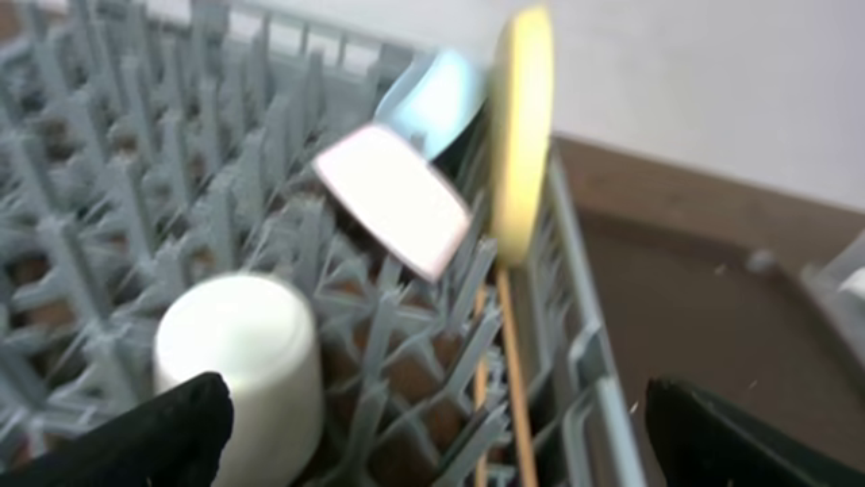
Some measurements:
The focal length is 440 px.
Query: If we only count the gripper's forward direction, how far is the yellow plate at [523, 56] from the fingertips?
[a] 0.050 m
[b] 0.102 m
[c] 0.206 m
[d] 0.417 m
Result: [c] 0.206 m
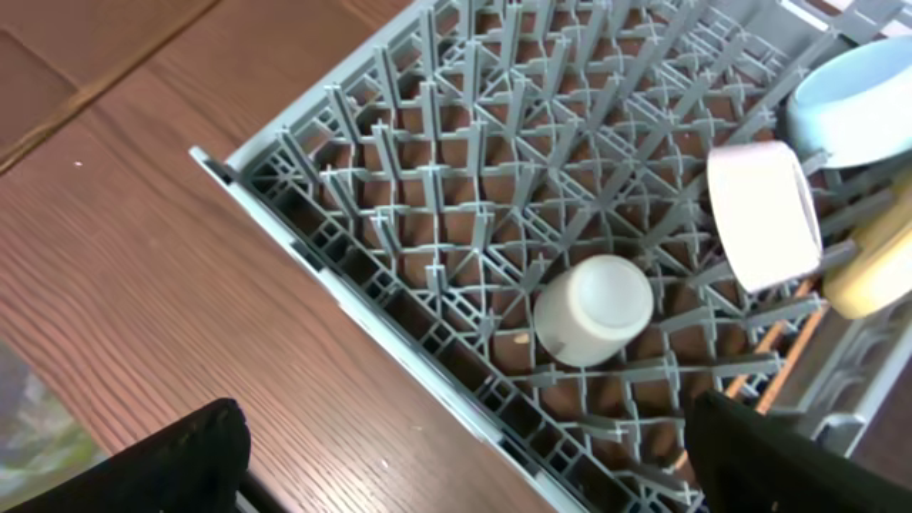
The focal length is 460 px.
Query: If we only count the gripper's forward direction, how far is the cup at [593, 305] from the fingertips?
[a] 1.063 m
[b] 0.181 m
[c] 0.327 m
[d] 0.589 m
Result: [b] 0.181 m
